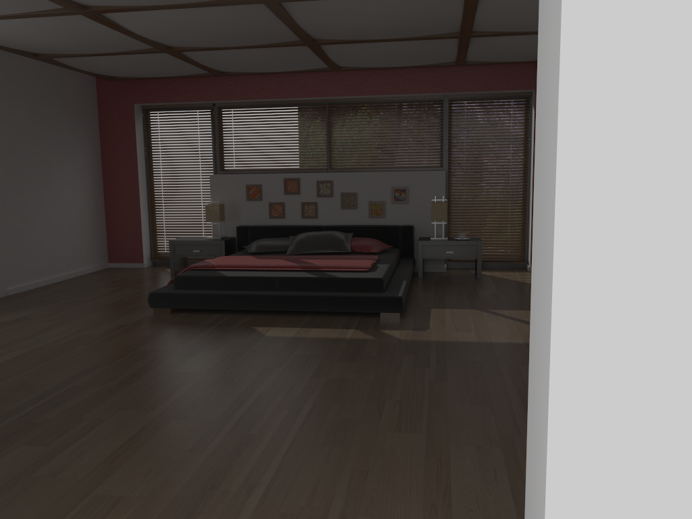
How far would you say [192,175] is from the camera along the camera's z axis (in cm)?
780

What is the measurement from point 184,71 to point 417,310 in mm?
3910

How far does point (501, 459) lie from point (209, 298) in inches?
127

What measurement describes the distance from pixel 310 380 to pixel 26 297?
13.0 feet

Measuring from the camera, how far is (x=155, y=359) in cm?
386

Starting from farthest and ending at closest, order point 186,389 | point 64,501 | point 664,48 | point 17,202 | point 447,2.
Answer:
1. point 17,202
2. point 447,2
3. point 186,389
4. point 64,501
5. point 664,48

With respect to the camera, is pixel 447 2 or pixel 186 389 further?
pixel 447 2

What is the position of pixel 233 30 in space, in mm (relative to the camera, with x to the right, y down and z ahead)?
(-904, -1843, 4815)

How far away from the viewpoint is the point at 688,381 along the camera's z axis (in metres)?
0.85

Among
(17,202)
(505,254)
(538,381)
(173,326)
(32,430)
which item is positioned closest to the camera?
(538,381)

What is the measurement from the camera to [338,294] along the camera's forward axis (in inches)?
193

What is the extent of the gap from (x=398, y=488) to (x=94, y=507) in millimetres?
1089

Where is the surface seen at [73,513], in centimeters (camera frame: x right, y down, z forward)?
(-94, 88, 208)

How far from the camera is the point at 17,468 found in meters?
2.41

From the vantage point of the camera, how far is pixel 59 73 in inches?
272

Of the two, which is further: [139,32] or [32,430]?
[139,32]

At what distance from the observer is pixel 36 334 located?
451 centimetres

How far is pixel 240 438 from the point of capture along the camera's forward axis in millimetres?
2656

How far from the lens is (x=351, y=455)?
2.48m

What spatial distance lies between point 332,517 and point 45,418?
1.67 metres

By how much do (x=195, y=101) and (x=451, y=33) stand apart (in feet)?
11.6

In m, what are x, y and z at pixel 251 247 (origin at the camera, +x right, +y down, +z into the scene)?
(-1.05, -0.13, 6.68)

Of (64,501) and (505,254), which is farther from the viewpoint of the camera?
(505,254)
